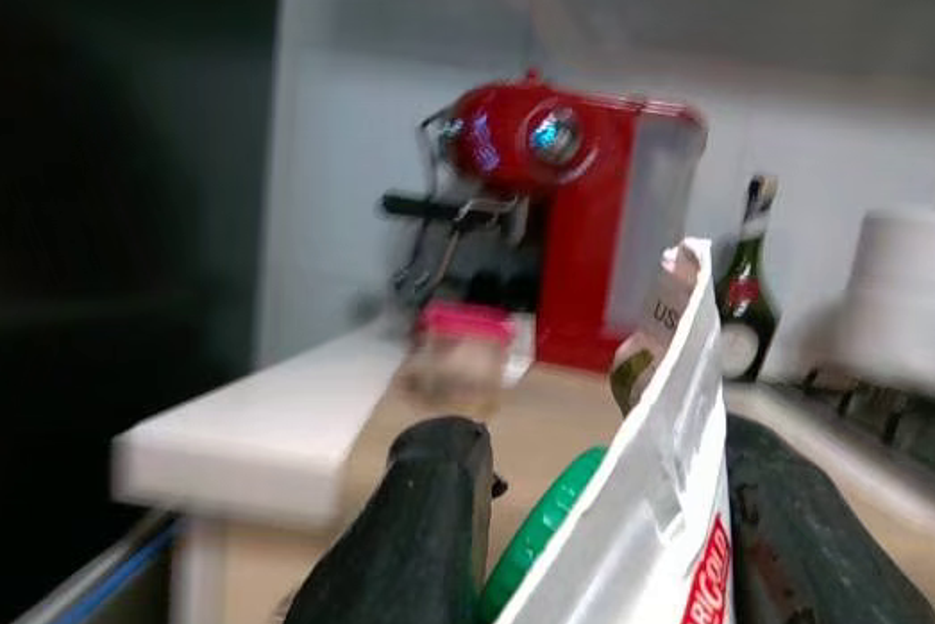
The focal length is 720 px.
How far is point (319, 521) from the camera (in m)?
0.39
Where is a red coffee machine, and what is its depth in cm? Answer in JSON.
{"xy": [603, 165], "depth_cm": 69.5}
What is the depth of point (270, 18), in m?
0.82
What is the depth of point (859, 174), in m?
0.90
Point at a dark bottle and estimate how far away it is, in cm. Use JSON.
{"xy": [749, 320], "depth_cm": 81.7}
